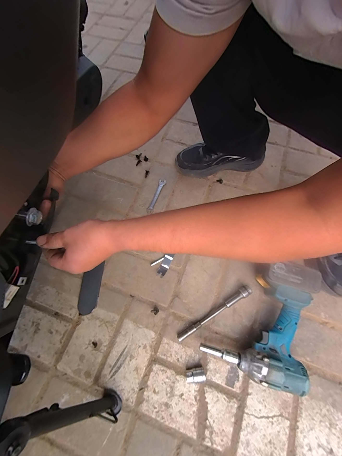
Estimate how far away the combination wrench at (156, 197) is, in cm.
53.9
